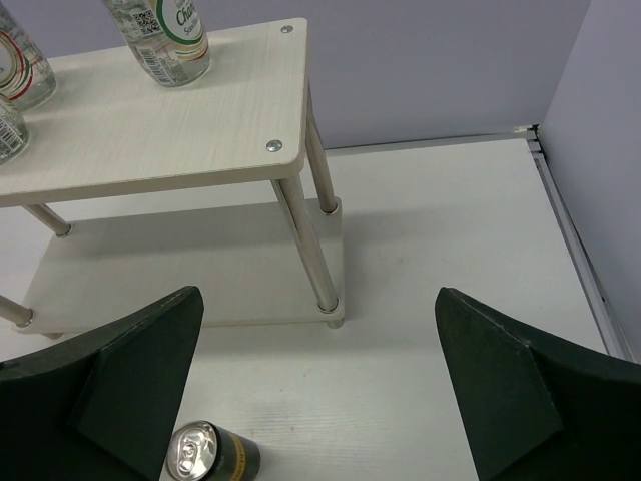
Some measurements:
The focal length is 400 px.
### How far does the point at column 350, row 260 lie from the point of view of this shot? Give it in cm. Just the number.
62

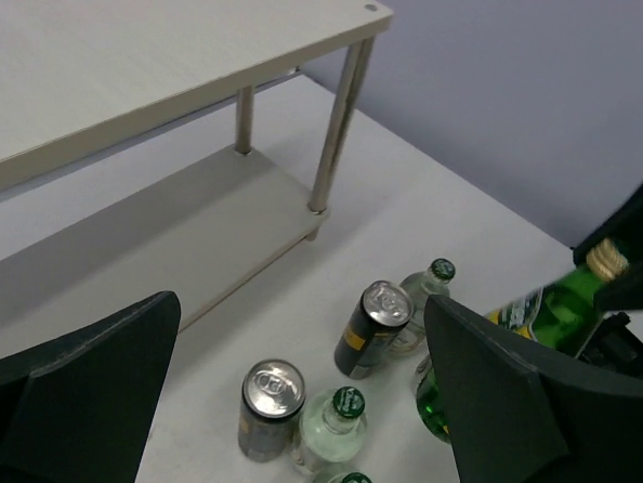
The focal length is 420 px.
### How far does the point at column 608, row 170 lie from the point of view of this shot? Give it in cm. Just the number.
71

